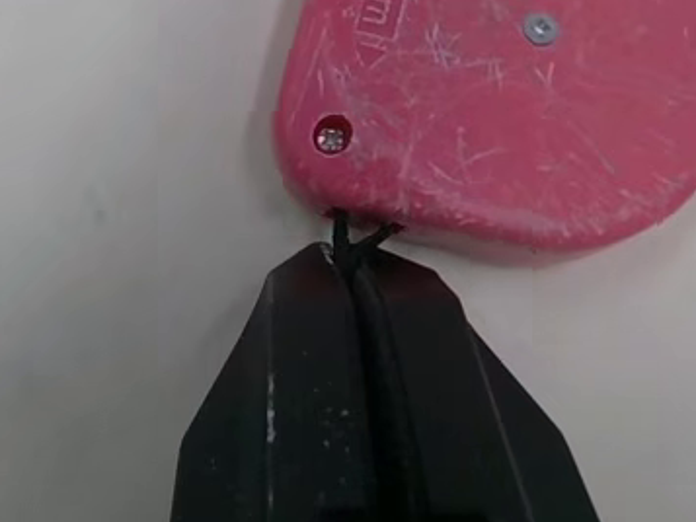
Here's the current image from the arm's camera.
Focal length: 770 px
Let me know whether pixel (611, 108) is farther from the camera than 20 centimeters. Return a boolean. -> False
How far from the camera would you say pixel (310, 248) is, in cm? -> Around 9.8 centimeters.
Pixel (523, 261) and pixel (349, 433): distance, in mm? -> My estimate is 46 millimeters.
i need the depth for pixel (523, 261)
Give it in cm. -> Roughly 10.2 centimeters.
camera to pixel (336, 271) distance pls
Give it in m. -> 0.092 meters, roughly.
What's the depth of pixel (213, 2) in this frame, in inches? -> 4.2 inches from the camera.
